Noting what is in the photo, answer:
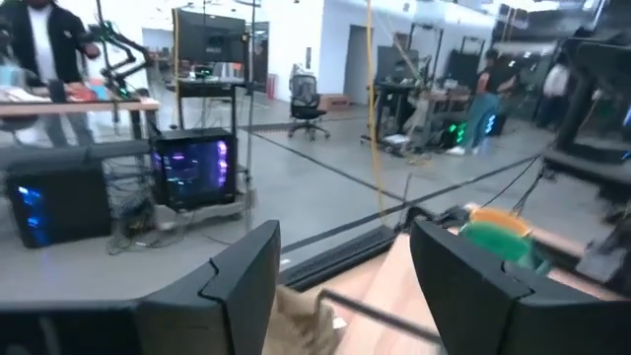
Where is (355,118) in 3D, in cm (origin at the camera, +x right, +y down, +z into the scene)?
(74.8, -122.2, 635.3)

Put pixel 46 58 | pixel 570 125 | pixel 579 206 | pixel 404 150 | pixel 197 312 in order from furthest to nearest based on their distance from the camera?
pixel 404 150 → pixel 579 206 → pixel 46 58 → pixel 570 125 → pixel 197 312

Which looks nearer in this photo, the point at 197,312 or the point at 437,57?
the point at 197,312

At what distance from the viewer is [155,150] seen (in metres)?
2.078

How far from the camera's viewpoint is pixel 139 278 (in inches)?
70.34

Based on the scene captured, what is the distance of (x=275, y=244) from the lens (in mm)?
95

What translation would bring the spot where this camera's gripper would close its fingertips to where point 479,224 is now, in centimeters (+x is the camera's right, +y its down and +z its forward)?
(22.8, 4.6, 35.7)

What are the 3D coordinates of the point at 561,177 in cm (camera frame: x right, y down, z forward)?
(84.2, -0.8, 109.0)

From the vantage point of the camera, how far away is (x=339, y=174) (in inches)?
146.93

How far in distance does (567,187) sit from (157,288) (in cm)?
406.3

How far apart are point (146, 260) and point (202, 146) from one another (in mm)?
825

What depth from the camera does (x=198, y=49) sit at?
2.546 metres

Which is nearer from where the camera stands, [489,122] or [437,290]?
[437,290]

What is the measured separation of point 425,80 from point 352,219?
2919 mm

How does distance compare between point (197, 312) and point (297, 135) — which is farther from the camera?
point (297, 135)

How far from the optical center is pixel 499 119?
504.9cm

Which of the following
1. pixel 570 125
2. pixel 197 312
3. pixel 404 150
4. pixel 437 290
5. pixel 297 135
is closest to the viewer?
pixel 197 312

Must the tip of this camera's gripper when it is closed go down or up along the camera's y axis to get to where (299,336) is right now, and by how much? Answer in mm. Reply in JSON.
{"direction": "down", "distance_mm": 152}

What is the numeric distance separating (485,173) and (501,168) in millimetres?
428

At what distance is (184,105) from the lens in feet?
9.157

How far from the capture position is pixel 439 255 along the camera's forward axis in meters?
0.086

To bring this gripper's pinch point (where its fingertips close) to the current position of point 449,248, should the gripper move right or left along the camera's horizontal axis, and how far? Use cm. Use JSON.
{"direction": "right", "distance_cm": 2.4}

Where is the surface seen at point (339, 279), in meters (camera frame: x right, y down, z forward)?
(0.040, 0.182, 0.585)

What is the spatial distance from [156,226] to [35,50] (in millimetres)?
1531

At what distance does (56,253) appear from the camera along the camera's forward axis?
6.335 feet

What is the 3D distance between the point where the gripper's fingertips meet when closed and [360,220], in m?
2.645

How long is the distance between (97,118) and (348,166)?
8.698 ft
